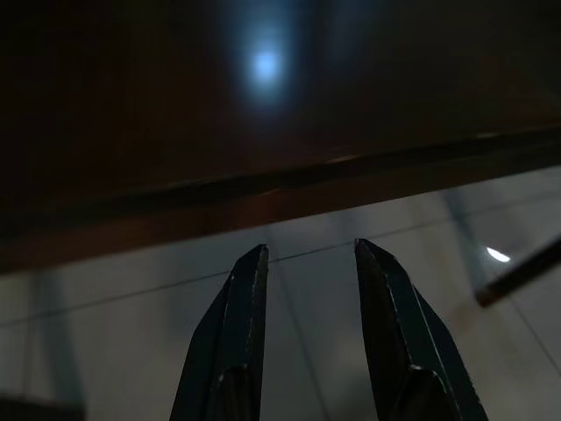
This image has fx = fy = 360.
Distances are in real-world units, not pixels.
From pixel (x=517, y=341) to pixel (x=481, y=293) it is 126 millimetres.
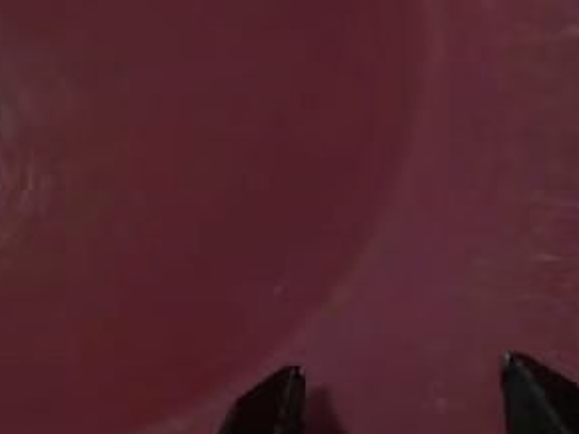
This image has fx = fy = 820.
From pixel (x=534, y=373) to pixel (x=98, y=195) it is 67 millimetres.
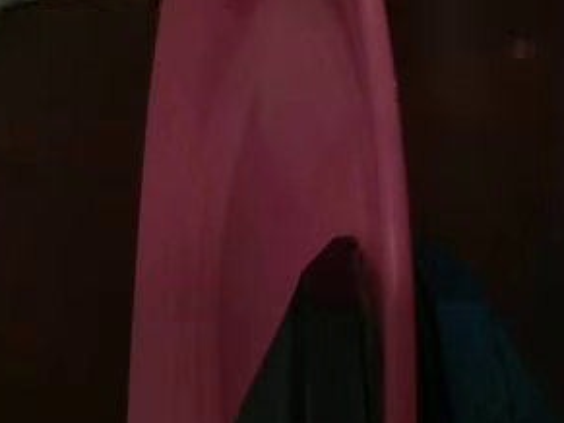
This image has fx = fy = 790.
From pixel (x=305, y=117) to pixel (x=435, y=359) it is 71 millimetres.
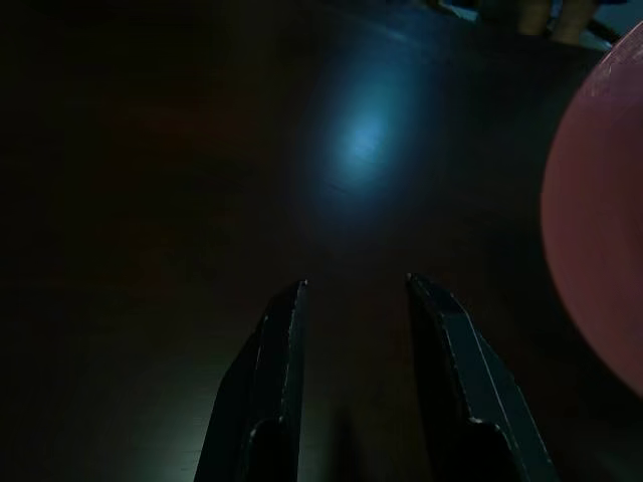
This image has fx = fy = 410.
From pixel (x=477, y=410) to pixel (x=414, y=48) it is 387 millimetres.
